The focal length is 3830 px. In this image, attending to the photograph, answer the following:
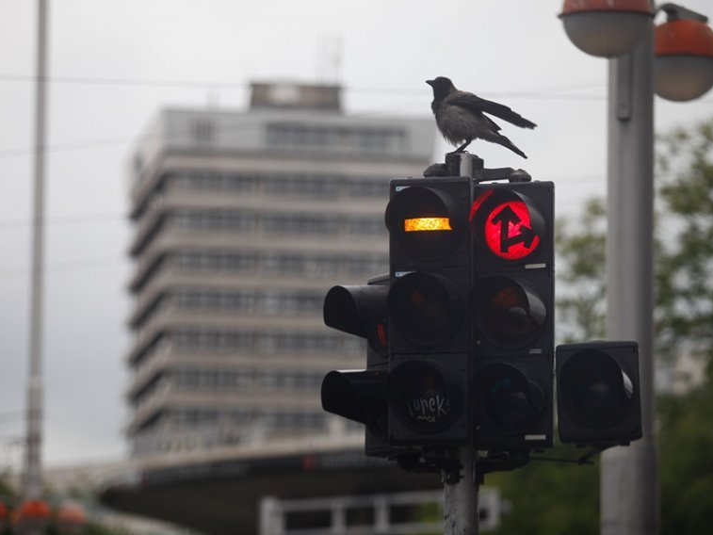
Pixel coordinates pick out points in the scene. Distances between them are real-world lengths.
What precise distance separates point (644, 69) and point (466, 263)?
26.3ft

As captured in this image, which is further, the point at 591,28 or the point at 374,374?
the point at 591,28

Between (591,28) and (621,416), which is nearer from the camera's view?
(621,416)

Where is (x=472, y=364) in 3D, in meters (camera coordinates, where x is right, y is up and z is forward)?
(0.47, -0.40, 15.62)

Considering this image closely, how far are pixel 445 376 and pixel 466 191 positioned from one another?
895 mm

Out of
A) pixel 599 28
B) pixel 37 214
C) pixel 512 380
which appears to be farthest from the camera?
pixel 37 214

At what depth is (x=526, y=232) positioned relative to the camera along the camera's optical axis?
15.7 metres

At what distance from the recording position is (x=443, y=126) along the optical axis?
18.5 m

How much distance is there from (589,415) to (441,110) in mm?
3224

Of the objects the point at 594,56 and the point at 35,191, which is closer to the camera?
the point at 594,56

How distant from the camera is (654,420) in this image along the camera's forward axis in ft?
71.9

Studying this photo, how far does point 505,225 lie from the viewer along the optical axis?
1578 cm

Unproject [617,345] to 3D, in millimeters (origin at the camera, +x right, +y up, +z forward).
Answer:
(1076, -320, 15804)

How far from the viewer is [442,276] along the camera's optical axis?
51.7ft

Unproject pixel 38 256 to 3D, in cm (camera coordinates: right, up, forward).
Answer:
(-599, 20, 7207)

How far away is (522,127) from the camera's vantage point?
18202mm

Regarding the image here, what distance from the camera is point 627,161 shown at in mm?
22936

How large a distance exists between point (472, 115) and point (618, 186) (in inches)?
183

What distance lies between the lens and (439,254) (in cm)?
1585

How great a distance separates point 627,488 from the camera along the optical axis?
21.6m

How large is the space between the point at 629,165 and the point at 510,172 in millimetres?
6420

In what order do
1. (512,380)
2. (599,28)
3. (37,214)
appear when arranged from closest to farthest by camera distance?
1. (512,380)
2. (599,28)
3. (37,214)

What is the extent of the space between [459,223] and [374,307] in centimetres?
97
